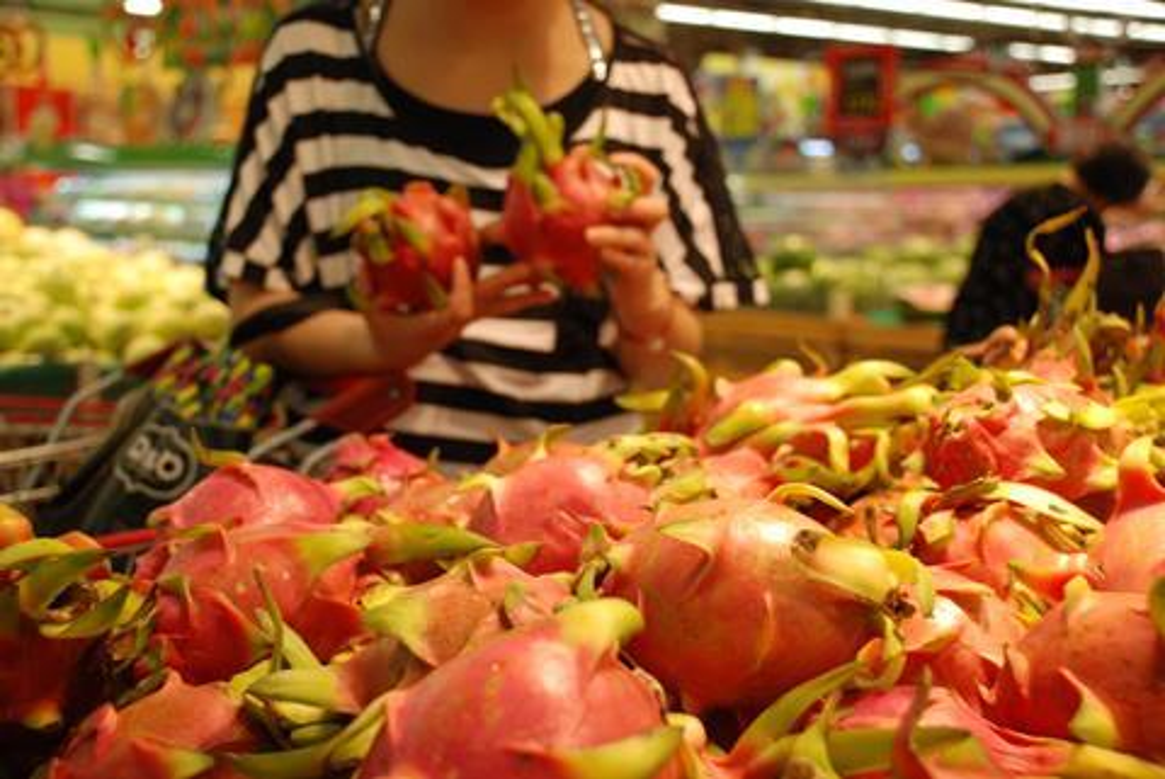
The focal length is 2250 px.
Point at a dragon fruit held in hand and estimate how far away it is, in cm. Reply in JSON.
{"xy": [559, 192], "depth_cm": 137.8}
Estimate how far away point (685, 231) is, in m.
1.660
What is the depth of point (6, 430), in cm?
161.8
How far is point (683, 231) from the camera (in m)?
1.659
